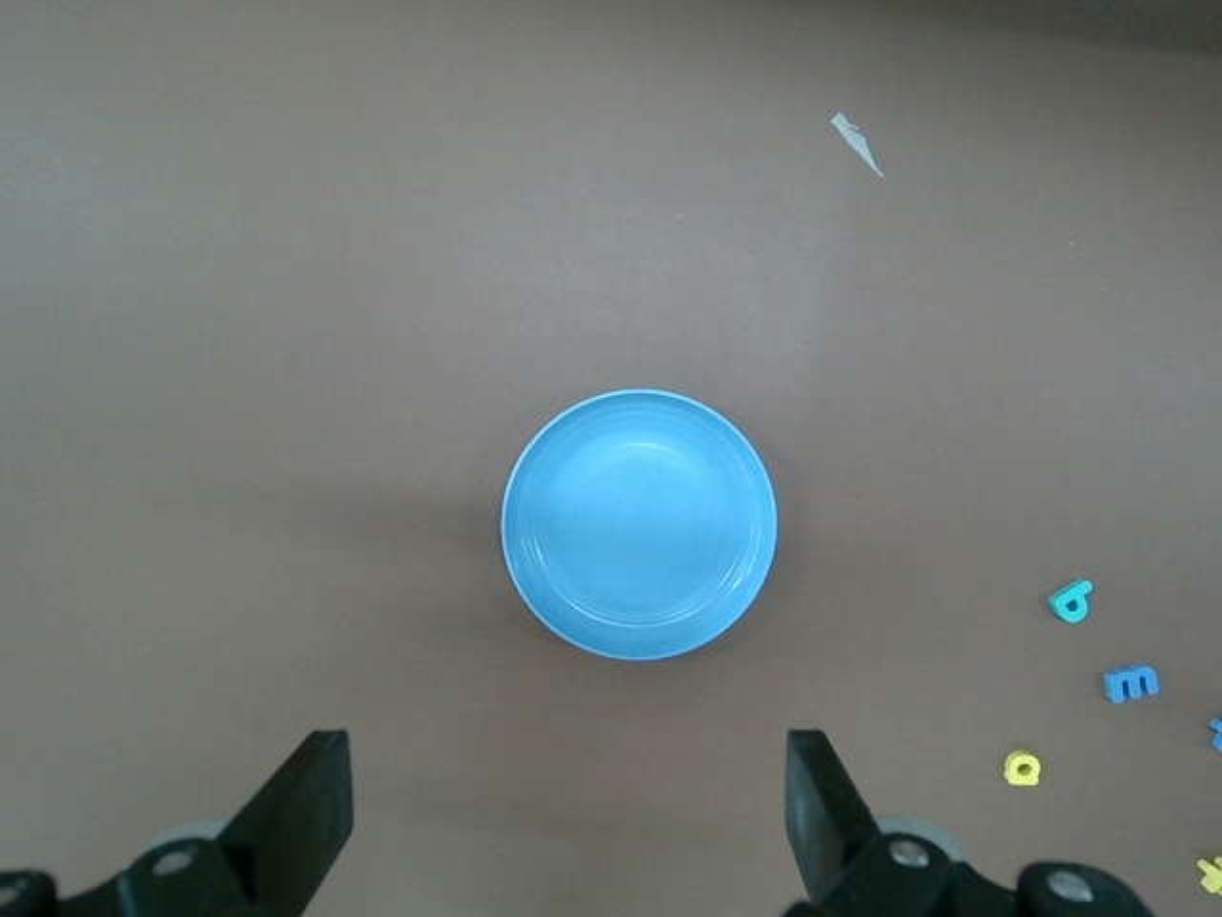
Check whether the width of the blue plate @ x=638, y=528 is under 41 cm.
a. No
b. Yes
b.

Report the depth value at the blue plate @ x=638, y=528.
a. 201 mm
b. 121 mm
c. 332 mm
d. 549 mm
d.

